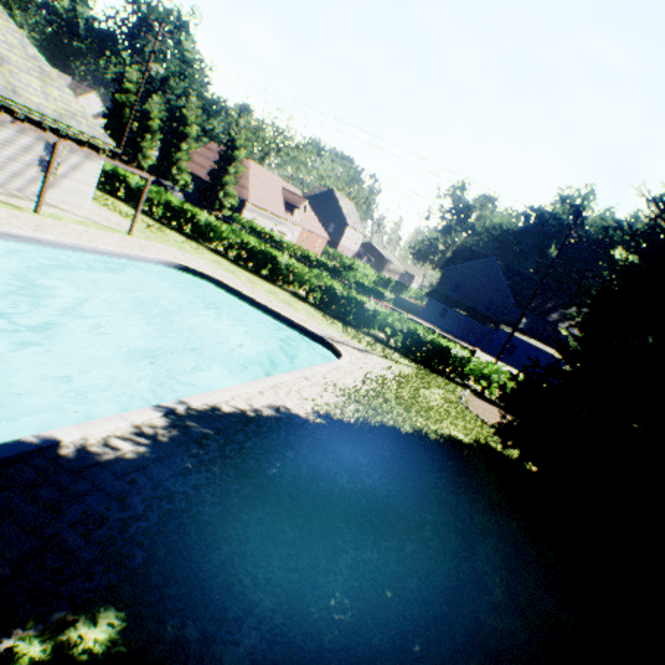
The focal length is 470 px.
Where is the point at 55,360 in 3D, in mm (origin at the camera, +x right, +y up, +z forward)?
(-8179, -898, 14680)

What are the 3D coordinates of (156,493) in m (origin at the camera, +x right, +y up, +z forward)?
(-2.54, -2.37, 6.89)

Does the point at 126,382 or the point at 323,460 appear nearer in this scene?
the point at 323,460

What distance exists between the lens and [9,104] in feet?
65.8

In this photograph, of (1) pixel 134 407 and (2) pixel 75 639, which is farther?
(1) pixel 134 407

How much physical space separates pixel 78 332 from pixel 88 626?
48.7ft

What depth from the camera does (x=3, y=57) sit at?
2085 centimetres

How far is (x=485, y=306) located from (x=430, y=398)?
146 feet

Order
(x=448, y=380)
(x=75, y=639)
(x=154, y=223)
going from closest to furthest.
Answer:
(x=75, y=639) → (x=448, y=380) → (x=154, y=223)

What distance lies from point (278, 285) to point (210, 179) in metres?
26.4

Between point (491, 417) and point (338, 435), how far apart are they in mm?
13014

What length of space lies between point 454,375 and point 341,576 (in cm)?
2205

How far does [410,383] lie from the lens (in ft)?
69.1

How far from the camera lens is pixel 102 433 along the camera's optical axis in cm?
776

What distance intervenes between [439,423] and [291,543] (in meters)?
11.0

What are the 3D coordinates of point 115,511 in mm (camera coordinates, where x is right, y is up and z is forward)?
(-2822, -2366, 6234)

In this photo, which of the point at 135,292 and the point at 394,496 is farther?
the point at 135,292

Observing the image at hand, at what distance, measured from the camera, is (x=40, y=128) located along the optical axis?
18538 millimetres

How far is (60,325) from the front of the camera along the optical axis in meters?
17.5

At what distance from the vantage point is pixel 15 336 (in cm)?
1502

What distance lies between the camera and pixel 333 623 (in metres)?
5.85

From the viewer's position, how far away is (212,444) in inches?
349

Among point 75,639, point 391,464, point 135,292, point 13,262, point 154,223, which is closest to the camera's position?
point 75,639
